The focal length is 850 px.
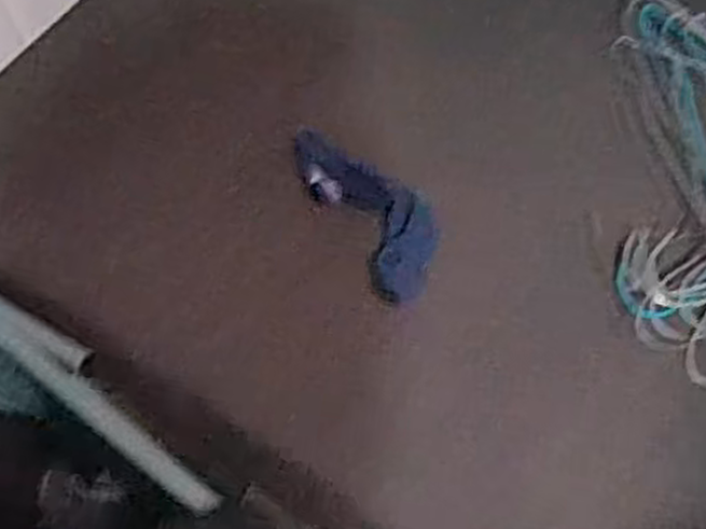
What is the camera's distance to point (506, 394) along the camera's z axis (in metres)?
0.594

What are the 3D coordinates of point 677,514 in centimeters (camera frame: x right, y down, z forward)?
(22.1, 16.8, 58.0)

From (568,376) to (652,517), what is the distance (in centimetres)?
10.7

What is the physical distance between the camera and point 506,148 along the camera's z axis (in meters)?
0.679

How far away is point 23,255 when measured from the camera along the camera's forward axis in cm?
62.1

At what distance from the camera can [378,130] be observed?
686 mm

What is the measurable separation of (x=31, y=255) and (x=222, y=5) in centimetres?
26.6

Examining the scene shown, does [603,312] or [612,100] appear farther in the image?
[612,100]

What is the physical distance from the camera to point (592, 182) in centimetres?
65.4

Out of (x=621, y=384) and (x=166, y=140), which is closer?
(x=621, y=384)

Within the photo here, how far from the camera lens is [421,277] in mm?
618

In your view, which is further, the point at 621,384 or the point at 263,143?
the point at 263,143

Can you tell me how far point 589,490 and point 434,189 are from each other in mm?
244

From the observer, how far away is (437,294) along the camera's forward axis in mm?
616

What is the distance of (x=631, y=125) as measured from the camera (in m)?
0.670

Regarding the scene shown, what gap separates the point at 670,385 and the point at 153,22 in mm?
494

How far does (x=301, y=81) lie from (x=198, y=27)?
0.098 meters

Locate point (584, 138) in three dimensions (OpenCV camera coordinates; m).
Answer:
(0.189, -0.103, 0.678)

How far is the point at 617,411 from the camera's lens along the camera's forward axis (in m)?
0.592

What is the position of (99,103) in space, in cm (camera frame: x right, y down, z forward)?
(-20.0, -12.8, 66.9)

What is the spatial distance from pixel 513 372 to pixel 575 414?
50 mm
